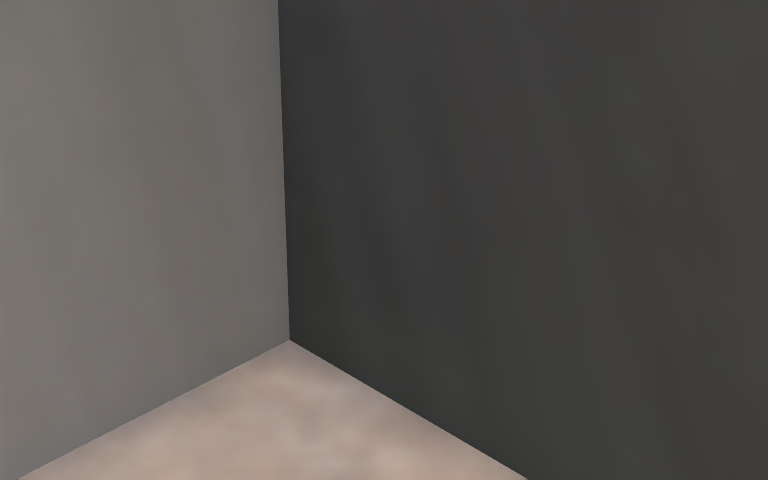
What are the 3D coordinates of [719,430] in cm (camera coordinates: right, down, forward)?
(15.7, 8.9, 25.1)

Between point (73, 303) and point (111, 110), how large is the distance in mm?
115

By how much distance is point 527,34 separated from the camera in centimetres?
26.1

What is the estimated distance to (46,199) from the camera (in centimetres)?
29.2

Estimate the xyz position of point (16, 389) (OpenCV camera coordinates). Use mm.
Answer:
(-210, 85, 307)

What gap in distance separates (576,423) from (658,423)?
1.76 inches

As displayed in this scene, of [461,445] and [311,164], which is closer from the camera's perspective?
[461,445]

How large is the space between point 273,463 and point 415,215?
0.591 feet

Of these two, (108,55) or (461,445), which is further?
(461,445)

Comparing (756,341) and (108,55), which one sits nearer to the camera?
(756,341)

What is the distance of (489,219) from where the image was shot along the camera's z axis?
11.94 inches

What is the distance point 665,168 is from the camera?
0.777 feet

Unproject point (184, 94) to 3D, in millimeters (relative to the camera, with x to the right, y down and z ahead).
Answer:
(-124, -91, 335)

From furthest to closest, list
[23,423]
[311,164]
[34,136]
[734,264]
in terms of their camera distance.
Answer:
[311,164]
[23,423]
[34,136]
[734,264]

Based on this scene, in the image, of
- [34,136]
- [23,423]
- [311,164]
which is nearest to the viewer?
[34,136]

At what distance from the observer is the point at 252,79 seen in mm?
369

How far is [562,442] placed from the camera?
12.24 inches

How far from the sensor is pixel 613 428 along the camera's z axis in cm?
28.7

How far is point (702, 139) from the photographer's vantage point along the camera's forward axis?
0.737ft

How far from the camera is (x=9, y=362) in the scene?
300mm

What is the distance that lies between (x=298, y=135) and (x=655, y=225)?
24.6cm

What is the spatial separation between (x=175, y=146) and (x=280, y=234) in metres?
0.12

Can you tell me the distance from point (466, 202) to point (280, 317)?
215 millimetres
